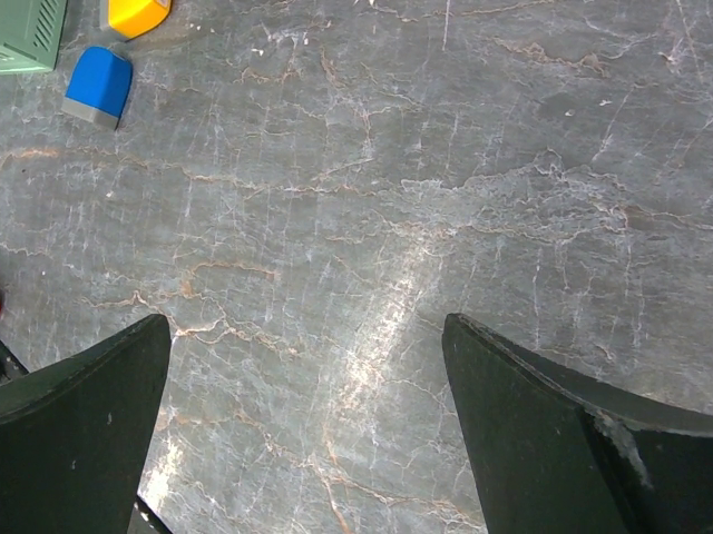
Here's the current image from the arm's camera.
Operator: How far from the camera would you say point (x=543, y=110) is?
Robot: The distance between the camera and point (x=543, y=110) comes out to 9 inches.
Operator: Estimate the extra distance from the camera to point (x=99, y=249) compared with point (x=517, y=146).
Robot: Depth-wise, point (x=99, y=249) exceeds point (x=517, y=146) by 4 inches.
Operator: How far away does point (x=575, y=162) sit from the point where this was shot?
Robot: The distance between the lens and point (x=575, y=162) is 8 inches.
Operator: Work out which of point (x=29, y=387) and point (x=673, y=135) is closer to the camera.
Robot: Of point (x=29, y=387) and point (x=673, y=135), the lower depth value goes to point (x=29, y=387).
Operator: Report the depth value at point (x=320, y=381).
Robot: Seen from the camera, point (x=320, y=381) lies at a depth of 10 inches.
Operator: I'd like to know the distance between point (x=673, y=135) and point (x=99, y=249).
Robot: The distance separating point (x=673, y=135) and point (x=99, y=249) is roughly 13 inches.
